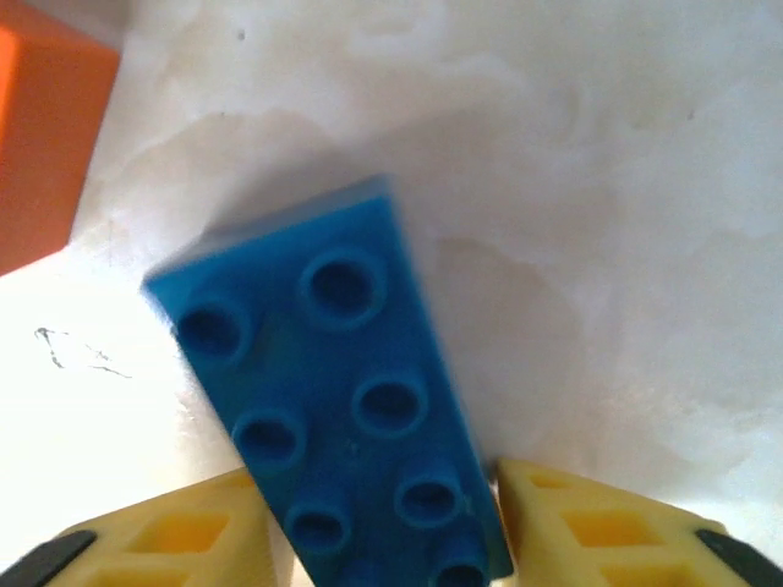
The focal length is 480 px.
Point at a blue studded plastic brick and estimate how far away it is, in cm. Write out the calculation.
Location: (302, 329)
Edges: (246, 464), (445, 373)
Apparent size = √((445 - 246)² + (464 - 373)²) = 219 px
Actual size ≈ 3.0 cm
Depth = focal length × actual size / apparent size = 480 × 3.0 / 219 = 6.6 cm
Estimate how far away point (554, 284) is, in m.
0.075
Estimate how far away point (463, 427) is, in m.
0.070
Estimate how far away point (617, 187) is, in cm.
7.0
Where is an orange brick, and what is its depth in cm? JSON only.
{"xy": [58, 72], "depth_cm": 5.4}
